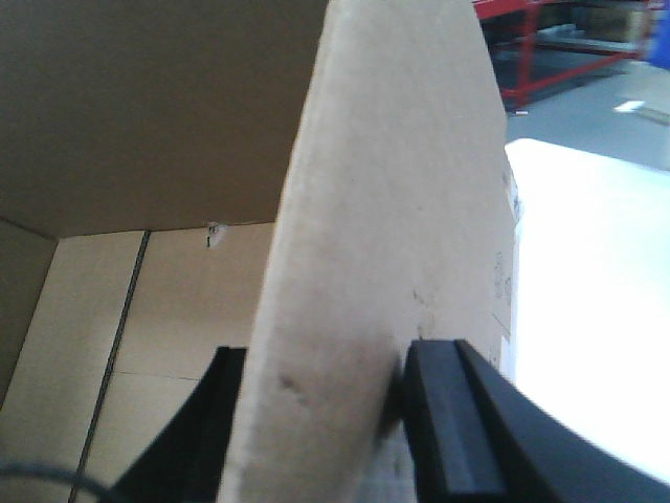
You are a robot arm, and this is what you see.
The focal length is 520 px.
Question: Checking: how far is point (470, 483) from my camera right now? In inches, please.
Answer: Roughly 2.7 in.

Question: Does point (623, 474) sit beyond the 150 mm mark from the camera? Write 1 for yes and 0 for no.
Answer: 0

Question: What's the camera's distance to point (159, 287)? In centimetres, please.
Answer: 40.2 cm, roughly.

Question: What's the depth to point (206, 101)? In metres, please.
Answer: Around 0.240 m.

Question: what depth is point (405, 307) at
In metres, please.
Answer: 0.116 m from the camera.

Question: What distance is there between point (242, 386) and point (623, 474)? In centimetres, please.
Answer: 5.0 cm or so.

